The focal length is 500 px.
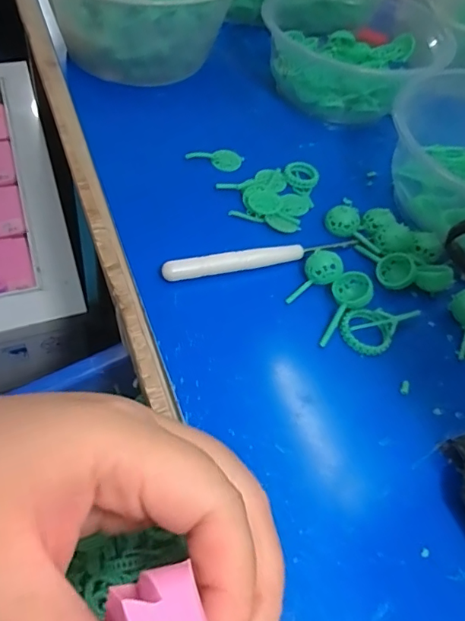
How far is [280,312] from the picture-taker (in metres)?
0.273

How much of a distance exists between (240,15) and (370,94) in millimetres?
158

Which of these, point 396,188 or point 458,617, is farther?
point 396,188

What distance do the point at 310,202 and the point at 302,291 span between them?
7.0cm

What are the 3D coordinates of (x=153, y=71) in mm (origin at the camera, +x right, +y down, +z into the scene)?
(-59, -180, 355)

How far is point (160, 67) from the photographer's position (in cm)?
35.3

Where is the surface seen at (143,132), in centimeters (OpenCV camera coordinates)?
(-6.8, -13.7, 36.6)

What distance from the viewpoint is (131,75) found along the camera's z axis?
353 mm

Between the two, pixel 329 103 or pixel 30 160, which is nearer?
pixel 329 103

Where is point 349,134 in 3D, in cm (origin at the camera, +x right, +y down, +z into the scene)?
(8.8, -13.4, 37.7)

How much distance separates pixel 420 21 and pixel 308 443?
0.330 m

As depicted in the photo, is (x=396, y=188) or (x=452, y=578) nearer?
(x=452, y=578)

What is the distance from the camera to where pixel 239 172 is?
32.6 cm

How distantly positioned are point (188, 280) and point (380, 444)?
0.120 metres

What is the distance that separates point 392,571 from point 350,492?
30 mm

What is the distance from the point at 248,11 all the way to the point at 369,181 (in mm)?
218

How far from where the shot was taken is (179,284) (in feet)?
0.882

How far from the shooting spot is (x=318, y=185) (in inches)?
13.08

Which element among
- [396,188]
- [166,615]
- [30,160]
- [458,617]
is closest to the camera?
[166,615]

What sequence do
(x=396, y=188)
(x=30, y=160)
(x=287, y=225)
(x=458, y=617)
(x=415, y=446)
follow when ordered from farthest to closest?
(x=30, y=160) → (x=396, y=188) → (x=287, y=225) → (x=415, y=446) → (x=458, y=617)

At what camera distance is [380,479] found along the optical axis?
0.236m

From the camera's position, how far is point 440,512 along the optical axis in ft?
0.765

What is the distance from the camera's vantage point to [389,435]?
248 mm
